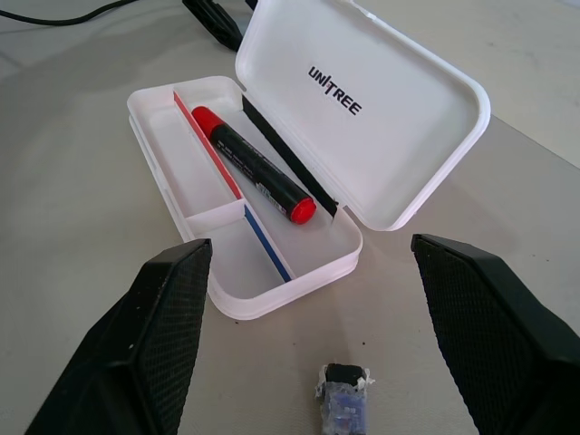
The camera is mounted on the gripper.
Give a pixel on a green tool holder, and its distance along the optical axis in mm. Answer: I'd need a view that shows the green tool holder, and this one doesn't.
I'd like to know the distance between the surface at x=167, y=418 and the surface at x=460, y=275. Reply in plain English. Answer: Just about 67mm.
Please report the distance between the lens and the surface at x=206, y=235. Reply in plain English. Answer: Approximately 211mm.
Point to a red marker. Answer: x=255, y=167
